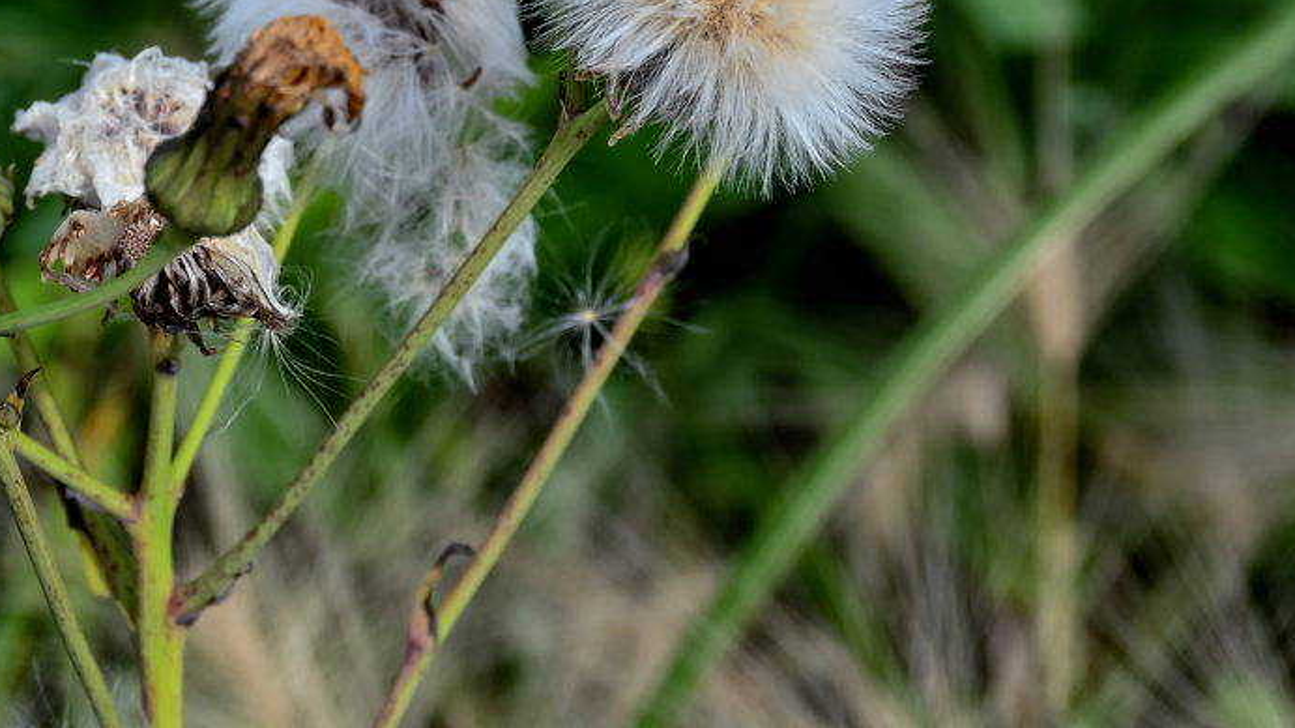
**How far does the camera sit from the white fluff cluster @ 414,87 in inches? Leave out the unit.**
9.1

